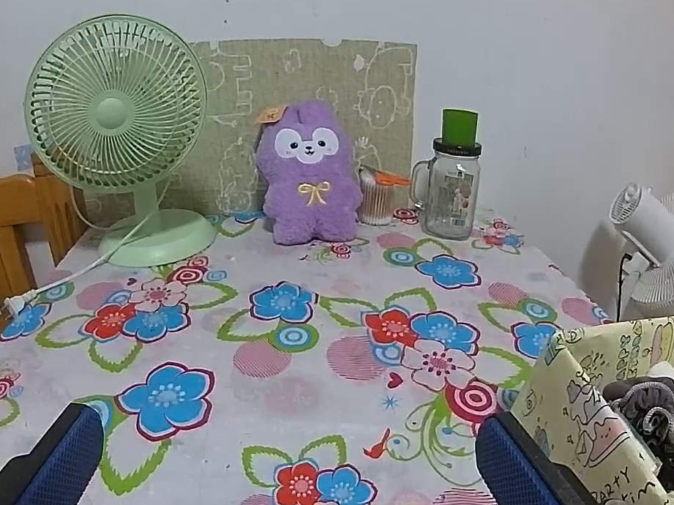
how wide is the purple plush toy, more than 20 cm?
No.

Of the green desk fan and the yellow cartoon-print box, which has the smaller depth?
The yellow cartoon-print box.

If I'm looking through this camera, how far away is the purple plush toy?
60.6 cm.

